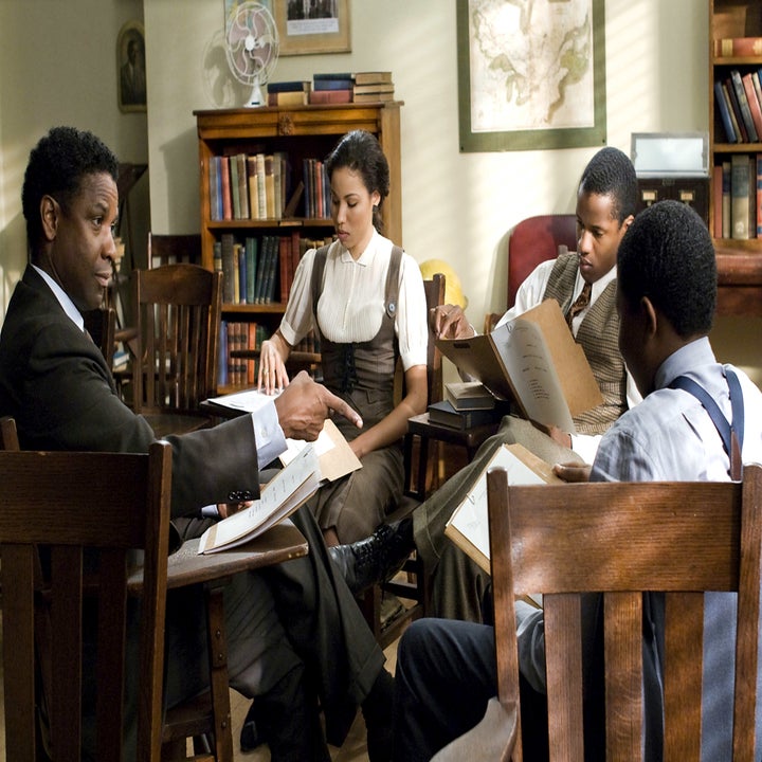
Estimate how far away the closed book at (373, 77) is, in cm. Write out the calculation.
Endpoints: (354, 79), (392, 77)
Actual size ≈ 16.2 cm
Apparent size = √((392 - 354)² + (79 - 77)²) = 38 px
Focal length ≈ 1060 px
Distance = focal length · actual size / apparent size = 1060 · 16.2 / 38 = 451.9 cm
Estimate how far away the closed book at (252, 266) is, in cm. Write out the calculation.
Endpoints: (251, 237), (251, 304)
Actual size ≈ 30.8 cm
Apparent size = 304 - 237 = 67 px
Distance = focal length · actual size / apparent size = 1060 · 30.8 / 67 = 487.3 cm
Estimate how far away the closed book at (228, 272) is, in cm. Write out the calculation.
Endpoints: (227, 234), (228, 303)
Actual size ≈ 31.6 cm
Apparent size = √((228 - 227)² + (303 - 234)²) = 69 px
Distance = focal length · actual size / apparent size = 1060 · 31.6 / 69 = 485.4 cm
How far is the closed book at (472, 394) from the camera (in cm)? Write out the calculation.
Endpoints: (445, 397), (493, 396)
Actual size ≈ 12.3 cm
Apparent size = √((493 - 445)² + (397 - 396)²) = 48 px
Distance = focal length · actual size / apparent size = 1060 · 12.3 / 48 = 271.6 cm
